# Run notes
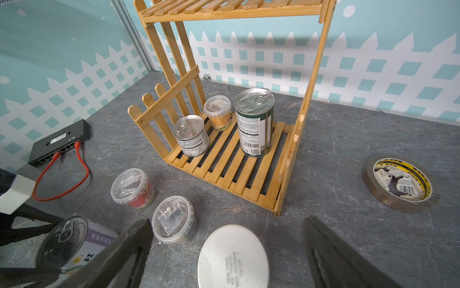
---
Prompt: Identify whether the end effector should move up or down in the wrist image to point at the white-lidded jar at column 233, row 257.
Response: down

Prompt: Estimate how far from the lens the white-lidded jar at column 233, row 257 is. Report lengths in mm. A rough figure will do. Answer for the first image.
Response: 195 millimeters

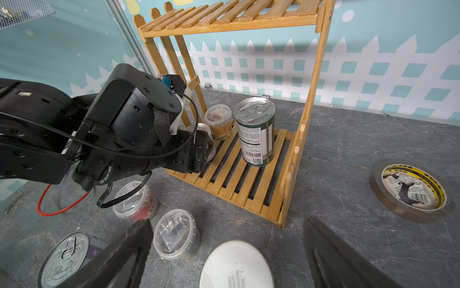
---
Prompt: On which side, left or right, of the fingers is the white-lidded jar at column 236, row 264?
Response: right

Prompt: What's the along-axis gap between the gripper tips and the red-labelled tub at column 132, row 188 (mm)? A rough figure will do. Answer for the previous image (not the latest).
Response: 188 millimeters

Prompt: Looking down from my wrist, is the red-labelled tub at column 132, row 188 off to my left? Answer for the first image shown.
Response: yes

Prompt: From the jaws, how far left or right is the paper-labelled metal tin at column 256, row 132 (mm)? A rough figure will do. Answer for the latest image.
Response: right 53 millimeters

